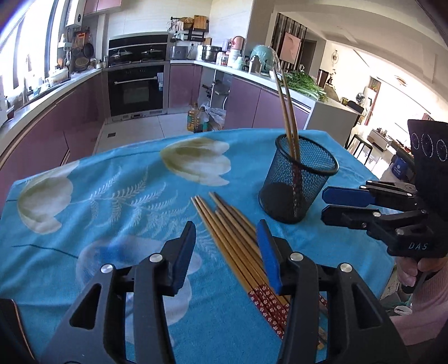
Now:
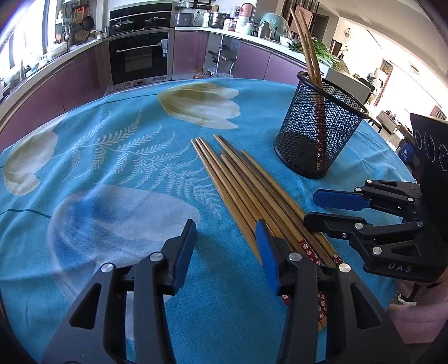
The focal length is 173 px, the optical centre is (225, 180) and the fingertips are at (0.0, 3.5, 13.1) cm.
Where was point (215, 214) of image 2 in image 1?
[212, 258]
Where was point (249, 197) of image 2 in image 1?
[238, 246]
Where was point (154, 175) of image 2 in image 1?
[164, 228]
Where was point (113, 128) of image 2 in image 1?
[125, 184]
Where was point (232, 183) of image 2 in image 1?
[225, 235]
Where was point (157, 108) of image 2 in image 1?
[161, 166]
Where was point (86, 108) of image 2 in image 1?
[97, 159]
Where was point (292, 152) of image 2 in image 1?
[272, 205]
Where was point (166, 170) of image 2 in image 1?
[173, 224]
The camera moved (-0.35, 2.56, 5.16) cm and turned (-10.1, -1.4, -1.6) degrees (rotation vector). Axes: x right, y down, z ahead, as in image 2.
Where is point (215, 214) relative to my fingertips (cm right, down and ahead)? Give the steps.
In image 1: (212, 258)
Lens distortion: small
Without the rotation = (212, 258) rotated by (10.1, 1.4, 1.6) degrees = (215, 223)
Parallax in y = 223 - 214 = 9 px, too small to triangulate
Estimated depth ≈ 13.8 cm
Right of the camera = (x - centre x) · depth / focal length = (215 - 225) · 13.8 / 173 = -0.8 cm
Down from the camera = (y - centre y) · depth / focal length = (214 - 180) · 13.8 / 173 = 2.7 cm
From the fingertips = (right, down, depth) - fingertips = (-0.8, 2.7, 13.8) - (0.0, 3.5, 13.1) = (-0.8, -0.8, 0.7) cm
Between the fingers? maybe
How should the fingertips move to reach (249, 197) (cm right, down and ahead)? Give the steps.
In image 1: (238, 246)
Lens distortion: too large to triangulate
Estimated depth ≈ 15.1 cm
Right of the camera = (x - centre x) · depth / focal length = (249 - 225) · 15.1 / 173 = 2.1 cm
Down from the camera = (y - centre y) · depth / focal length = (197 - 180) · 15.1 / 173 = 1.5 cm
From the fingertips = (right, down, depth) - fingertips = (2.1, 1.5, 15.1) - (0.0, 3.5, 13.1) = (2.1, -2.0, 2.0) cm
Between the fingers? no
